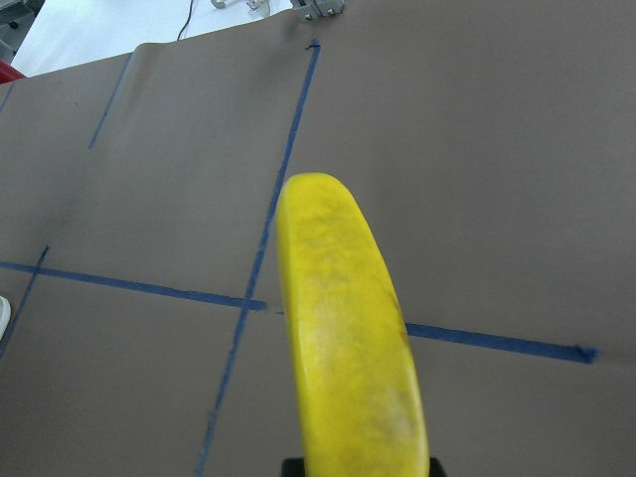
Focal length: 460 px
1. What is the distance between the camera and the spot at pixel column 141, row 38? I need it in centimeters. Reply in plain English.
The spot at pixel column 141, row 38 appears at a camera distance of 94.4 cm.
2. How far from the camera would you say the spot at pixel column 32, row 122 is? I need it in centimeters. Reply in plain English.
From where the picture was taken, the spot at pixel column 32, row 122 is about 88.1 cm away.
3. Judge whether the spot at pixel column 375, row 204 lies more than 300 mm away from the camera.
yep
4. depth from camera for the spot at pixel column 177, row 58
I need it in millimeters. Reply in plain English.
From the viewpoint of this photo, the spot at pixel column 177, row 58 is 721 mm away.
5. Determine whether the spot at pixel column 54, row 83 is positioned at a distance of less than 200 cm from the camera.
yep
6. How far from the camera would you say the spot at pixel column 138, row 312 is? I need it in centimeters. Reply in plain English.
The estimated depth of the spot at pixel column 138, row 312 from the camera is 54.1 cm.
